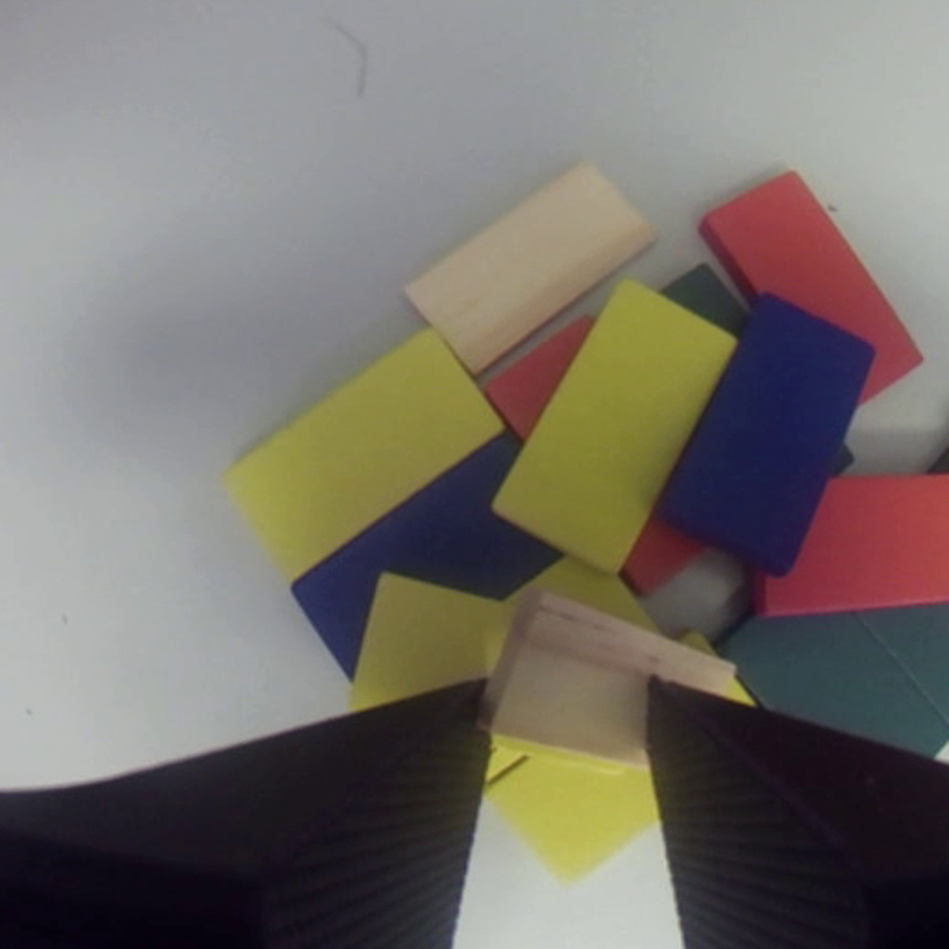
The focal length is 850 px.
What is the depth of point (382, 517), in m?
0.128
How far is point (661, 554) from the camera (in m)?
0.129
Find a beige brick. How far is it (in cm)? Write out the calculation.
Pixel: (589, 676)
Opposite edges: (585, 757), (634, 625)
Apparent span = √((634 − 585)² + (757 − 625)²) = 141 px
Real span ≈ 2.2 cm
Depth = focal length × real span / apparent span = 850 × 2.2 / 141 = 13.3 cm
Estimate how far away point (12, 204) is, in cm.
13.5
